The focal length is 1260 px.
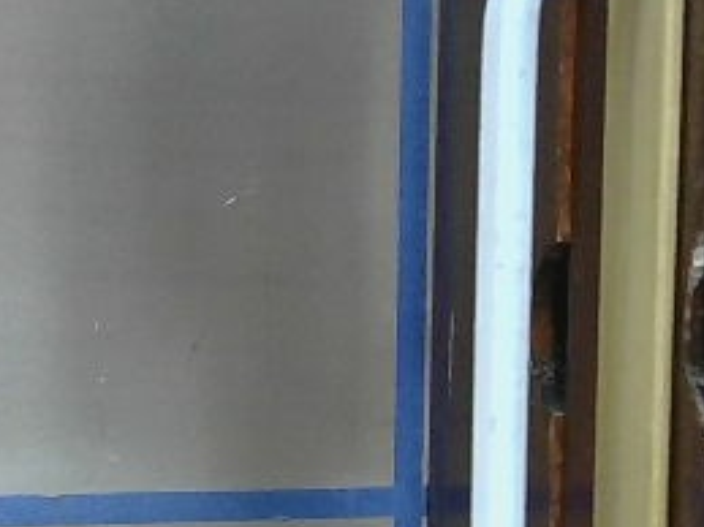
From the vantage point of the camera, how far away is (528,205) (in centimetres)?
25.1

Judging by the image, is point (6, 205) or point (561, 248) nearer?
point (561, 248)

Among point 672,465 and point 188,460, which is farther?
point 188,460

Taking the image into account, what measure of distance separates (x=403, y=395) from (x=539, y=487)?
12.8 centimetres

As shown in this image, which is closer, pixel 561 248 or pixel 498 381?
pixel 498 381

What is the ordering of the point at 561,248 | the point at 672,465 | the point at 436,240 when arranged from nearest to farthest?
the point at 672,465 → the point at 561,248 → the point at 436,240

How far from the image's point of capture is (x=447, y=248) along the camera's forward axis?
0.395m

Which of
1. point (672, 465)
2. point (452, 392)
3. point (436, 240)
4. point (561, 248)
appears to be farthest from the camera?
point (436, 240)

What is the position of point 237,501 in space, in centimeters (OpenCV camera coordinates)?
(-3.6, 7.5, 39.5)

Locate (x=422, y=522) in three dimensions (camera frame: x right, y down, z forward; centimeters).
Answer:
(2.3, 8.5, 40.7)

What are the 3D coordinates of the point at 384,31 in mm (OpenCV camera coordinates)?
(11, -73, 413)

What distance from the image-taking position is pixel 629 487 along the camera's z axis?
0.812 feet

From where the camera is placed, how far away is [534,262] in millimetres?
283

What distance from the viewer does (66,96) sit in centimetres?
39.1

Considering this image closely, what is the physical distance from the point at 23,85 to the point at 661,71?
0.213 m

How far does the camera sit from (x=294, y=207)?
0.403 m

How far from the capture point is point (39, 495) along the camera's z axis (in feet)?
1.254

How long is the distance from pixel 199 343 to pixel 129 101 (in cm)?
7.7

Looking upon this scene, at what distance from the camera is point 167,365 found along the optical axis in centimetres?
39.3

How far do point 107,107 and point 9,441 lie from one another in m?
0.106

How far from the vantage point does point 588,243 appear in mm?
266

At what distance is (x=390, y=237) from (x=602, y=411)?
0.160 m

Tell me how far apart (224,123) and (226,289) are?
0.168 ft
